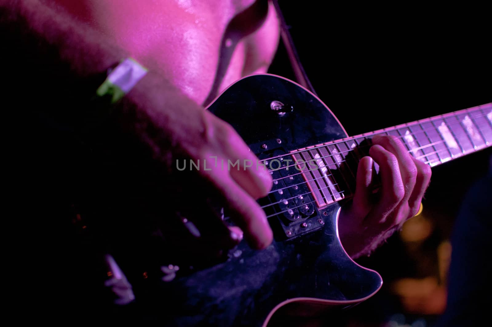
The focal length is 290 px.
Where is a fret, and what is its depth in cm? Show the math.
Location: (310, 177)
Endpoints: (299, 152), (323, 205)
Size in the image = sqrt((323 - 299)^2 + (205 - 152)^2) = 58 px
True size ≈ 5.4 cm
Distance = focal length * true size / size in the image = 290 * 5.4 / 58 = 27.0 cm
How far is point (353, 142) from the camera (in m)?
0.31
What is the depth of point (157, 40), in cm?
28.3
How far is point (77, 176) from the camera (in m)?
0.20
